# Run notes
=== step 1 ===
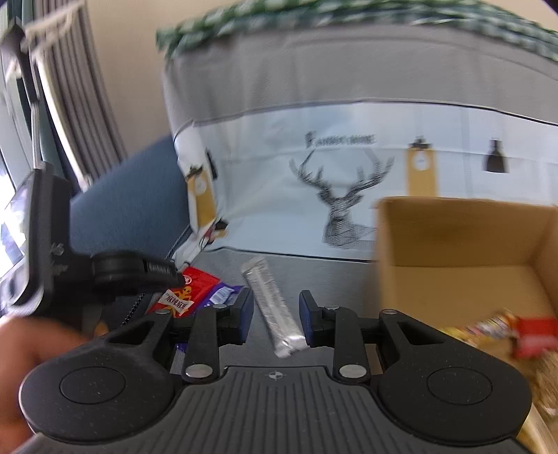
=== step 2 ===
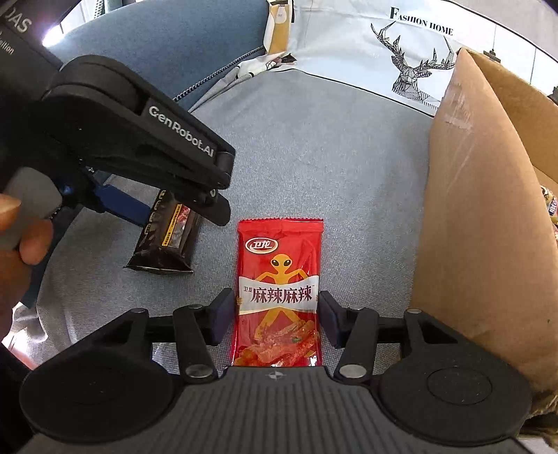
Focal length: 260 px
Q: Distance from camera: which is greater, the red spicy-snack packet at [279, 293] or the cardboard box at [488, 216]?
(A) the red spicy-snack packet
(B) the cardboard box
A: A
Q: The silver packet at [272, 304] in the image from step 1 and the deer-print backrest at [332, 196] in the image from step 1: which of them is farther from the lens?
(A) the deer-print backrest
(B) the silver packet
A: A
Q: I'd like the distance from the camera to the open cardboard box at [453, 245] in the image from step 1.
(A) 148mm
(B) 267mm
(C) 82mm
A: B
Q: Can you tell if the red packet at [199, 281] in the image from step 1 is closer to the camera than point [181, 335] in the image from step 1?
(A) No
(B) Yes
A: A
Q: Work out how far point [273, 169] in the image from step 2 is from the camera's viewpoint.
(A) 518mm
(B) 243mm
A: B
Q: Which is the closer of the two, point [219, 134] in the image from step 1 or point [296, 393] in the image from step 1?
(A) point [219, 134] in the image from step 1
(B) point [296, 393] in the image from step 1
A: B
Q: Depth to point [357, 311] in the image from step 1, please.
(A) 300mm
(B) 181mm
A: A
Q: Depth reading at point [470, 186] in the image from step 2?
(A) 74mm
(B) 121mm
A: B
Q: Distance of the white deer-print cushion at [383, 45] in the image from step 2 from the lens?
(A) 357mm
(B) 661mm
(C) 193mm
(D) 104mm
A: A
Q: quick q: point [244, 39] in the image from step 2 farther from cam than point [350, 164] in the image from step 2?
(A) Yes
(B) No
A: A
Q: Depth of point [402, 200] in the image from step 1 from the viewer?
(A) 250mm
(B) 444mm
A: A
